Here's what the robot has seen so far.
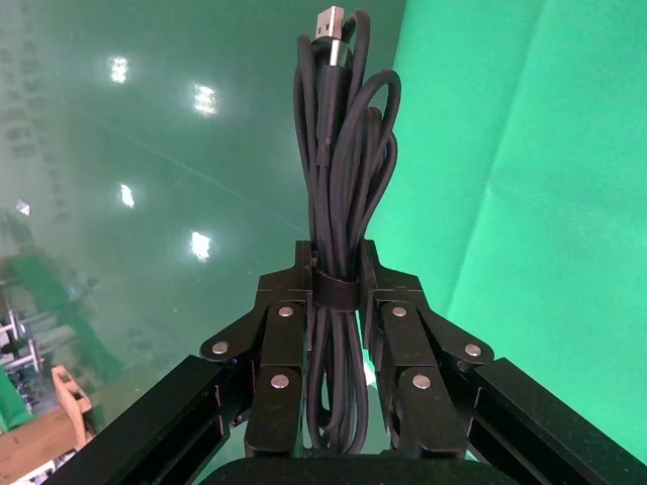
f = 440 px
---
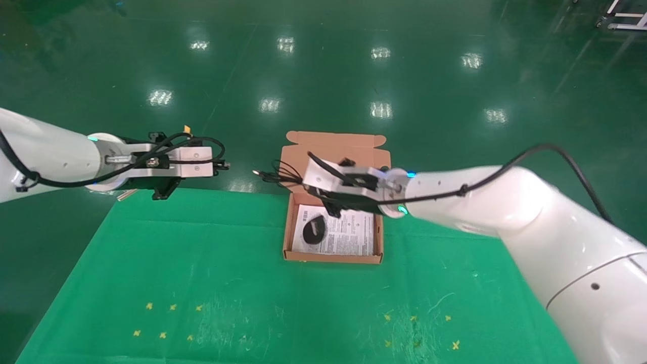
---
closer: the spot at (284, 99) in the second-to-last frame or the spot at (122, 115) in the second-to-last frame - the spot at (284, 99) in the second-to-last frame
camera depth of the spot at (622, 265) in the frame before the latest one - 34 cm
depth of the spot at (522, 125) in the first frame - 35 cm
